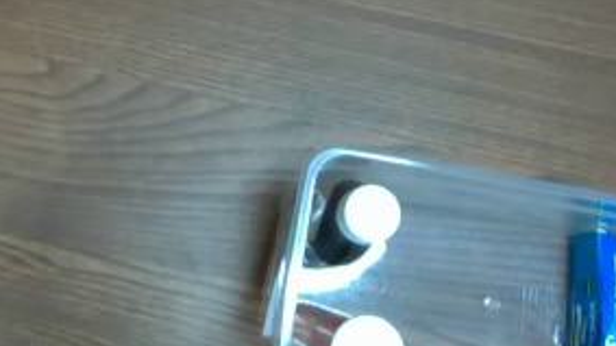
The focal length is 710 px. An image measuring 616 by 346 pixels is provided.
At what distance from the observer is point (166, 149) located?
47.7cm

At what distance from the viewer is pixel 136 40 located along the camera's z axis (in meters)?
0.482

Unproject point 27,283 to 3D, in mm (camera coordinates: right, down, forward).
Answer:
(-183, 73, 441)

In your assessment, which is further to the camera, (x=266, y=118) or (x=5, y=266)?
(x=266, y=118)

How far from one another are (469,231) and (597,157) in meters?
0.113

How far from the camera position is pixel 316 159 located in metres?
0.397

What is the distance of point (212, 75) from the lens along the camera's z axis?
0.492 m

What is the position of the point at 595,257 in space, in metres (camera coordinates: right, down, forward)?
(0.179, 0.053, 0.497)

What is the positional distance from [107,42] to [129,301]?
0.586 feet

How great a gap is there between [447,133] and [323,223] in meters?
0.159

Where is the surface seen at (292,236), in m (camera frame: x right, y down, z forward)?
(-0.010, 0.035, 0.399)

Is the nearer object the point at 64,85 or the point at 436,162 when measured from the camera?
the point at 64,85

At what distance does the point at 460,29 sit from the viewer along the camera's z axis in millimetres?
542

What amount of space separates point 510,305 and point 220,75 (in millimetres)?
253

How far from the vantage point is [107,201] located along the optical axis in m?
0.462

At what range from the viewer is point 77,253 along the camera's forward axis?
452mm

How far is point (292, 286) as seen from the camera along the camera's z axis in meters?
0.395

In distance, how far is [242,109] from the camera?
0.494 metres

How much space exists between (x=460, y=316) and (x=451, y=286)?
0.021 meters

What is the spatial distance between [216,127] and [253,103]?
0.032 m

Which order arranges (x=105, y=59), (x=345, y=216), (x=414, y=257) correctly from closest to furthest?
1. (x=345, y=216)
2. (x=105, y=59)
3. (x=414, y=257)

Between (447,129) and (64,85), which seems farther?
(447,129)

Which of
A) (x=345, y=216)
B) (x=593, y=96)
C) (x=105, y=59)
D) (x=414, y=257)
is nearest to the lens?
(x=345, y=216)
